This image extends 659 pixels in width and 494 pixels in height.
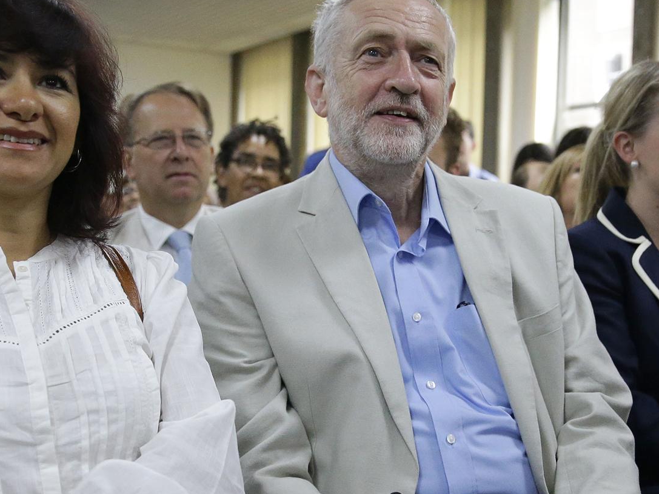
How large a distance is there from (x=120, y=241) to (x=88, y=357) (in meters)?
1.81

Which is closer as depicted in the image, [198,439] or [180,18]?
[198,439]

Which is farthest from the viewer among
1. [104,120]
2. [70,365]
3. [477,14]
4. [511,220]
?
[477,14]

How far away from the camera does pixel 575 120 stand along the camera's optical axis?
6.82 metres

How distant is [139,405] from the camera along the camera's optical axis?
1.27 metres

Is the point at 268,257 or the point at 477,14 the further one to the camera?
the point at 477,14

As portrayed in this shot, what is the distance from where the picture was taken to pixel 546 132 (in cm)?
698

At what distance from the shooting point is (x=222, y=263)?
1.63 metres

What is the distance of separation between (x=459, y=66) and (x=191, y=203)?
4725 mm

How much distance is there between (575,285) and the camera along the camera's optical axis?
5.97 feet

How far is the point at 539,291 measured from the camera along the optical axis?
5.64ft

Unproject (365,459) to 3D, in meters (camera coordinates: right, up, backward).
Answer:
(0.06, -0.34, -1.49)

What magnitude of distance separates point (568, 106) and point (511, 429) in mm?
5635

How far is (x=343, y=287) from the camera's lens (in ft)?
5.26

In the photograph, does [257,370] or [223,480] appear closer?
[223,480]

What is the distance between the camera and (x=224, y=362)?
1548mm

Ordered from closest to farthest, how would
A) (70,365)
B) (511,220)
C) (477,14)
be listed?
(70,365) → (511,220) → (477,14)

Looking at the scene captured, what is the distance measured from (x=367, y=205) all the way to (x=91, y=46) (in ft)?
1.94

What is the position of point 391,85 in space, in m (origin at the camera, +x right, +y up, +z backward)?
(0.11, 0.30, -1.79)

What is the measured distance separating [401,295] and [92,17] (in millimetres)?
699

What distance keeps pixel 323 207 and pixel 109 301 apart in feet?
1.66

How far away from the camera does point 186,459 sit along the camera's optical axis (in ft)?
4.02

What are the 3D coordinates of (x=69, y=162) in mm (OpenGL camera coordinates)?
(-420, 137, -1479)
